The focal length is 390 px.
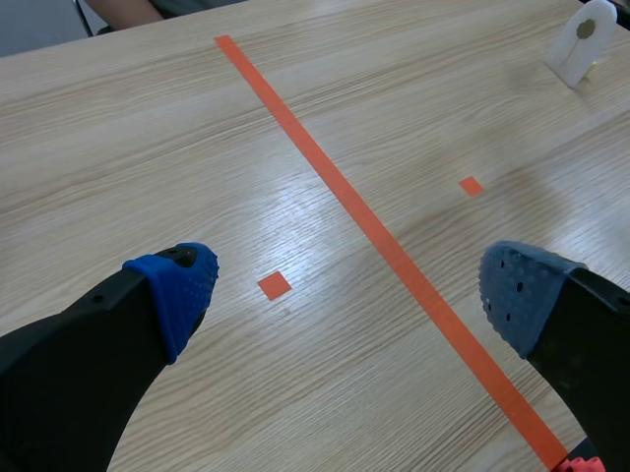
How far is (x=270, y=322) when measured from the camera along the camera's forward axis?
0.29 meters

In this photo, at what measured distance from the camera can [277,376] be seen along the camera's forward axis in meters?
0.27

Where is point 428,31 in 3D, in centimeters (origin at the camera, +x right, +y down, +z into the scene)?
(14.7, -28.5, 51.4)

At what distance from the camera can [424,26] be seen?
0.52 metres

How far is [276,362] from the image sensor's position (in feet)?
0.90

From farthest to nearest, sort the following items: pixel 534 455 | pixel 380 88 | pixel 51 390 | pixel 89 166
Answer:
pixel 380 88
pixel 89 166
pixel 534 455
pixel 51 390

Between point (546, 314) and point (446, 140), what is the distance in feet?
1.16

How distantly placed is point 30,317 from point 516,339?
0.32m

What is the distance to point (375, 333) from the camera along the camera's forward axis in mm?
291

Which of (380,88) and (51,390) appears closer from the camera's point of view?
(51,390)

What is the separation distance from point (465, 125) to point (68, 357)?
437 millimetres

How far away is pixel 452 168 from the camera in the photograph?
387mm

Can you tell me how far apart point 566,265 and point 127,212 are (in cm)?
33.0

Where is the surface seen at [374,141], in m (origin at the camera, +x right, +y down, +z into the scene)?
(0.058, -0.106, 0.398)

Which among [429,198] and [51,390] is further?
[429,198]

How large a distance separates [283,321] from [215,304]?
0.05 m

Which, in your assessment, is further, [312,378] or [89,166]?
[89,166]

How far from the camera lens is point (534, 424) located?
0.27 m

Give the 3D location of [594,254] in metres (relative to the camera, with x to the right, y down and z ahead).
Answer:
(0.248, 0.009, 0.345)

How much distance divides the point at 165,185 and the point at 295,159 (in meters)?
0.12

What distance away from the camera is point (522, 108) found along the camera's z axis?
446mm

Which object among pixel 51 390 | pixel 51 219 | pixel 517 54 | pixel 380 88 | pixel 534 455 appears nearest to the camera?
pixel 51 390

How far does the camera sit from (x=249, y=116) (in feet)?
1.32
